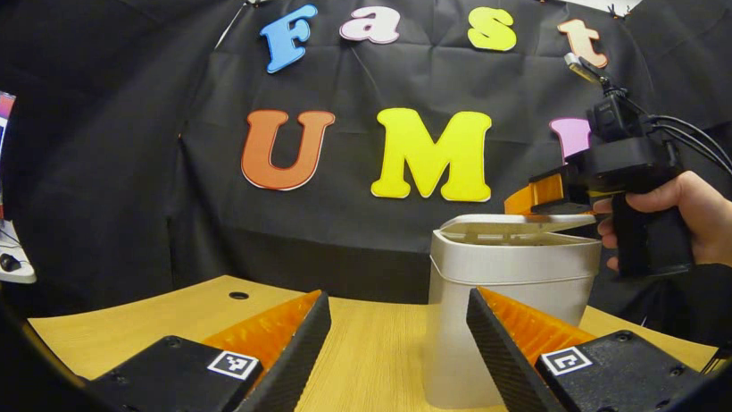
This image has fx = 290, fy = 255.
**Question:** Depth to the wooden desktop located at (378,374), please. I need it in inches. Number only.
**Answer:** 16.3

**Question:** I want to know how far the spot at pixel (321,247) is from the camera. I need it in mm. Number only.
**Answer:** 832

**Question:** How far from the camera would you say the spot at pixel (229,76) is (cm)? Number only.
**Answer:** 90.7

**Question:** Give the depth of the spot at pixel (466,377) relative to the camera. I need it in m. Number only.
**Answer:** 0.276

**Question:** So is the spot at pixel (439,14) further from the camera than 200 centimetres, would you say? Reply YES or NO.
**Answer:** NO

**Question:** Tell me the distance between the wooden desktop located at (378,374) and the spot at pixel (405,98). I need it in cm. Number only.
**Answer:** 86.1

